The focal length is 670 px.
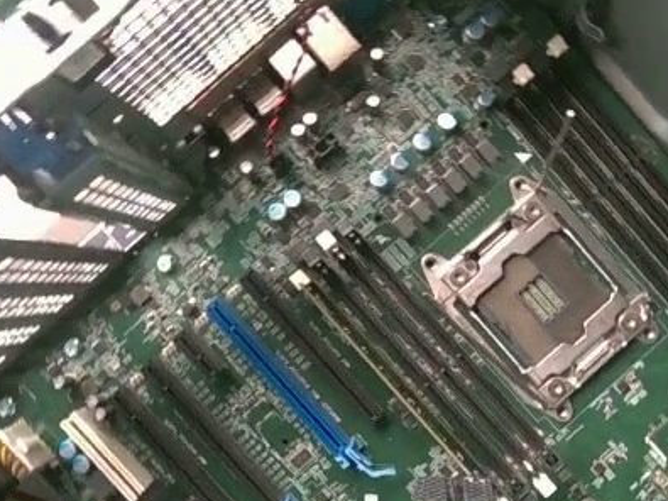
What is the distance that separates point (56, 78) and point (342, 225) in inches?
5.47

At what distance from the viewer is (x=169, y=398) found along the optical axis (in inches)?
12.26

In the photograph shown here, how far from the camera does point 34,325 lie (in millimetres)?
306

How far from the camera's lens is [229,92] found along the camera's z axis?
303mm

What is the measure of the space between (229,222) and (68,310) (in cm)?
8.5

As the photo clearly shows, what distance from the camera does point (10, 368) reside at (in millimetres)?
326

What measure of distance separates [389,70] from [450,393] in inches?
6.11

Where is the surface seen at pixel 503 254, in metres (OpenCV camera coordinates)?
(0.078, 0.002, 0.303)

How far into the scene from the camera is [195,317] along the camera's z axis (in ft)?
1.052

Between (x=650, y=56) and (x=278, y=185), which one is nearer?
(x=650, y=56)

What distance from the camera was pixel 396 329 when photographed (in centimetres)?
31.2

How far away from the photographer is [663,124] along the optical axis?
0.300 meters

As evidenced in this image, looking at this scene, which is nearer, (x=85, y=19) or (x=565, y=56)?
(x=85, y=19)

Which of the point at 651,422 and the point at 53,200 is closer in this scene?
the point at 53,200

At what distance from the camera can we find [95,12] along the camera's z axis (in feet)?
0.568

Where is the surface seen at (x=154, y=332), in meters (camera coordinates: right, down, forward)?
(-0.083, 0.039, 0.322)

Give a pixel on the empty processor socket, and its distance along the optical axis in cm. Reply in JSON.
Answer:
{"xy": [538, 300], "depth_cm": 30.6}

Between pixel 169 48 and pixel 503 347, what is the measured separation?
18.7 centimetres
